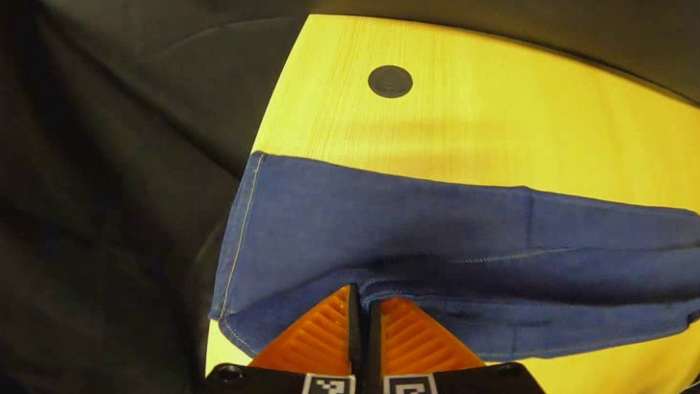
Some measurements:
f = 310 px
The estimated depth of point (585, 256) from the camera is 24cm.
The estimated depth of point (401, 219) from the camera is 25cm.
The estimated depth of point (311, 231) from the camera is 25cm.
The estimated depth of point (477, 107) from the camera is 29cm.
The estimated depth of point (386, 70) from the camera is 30cm.
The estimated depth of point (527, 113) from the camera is 28cm.
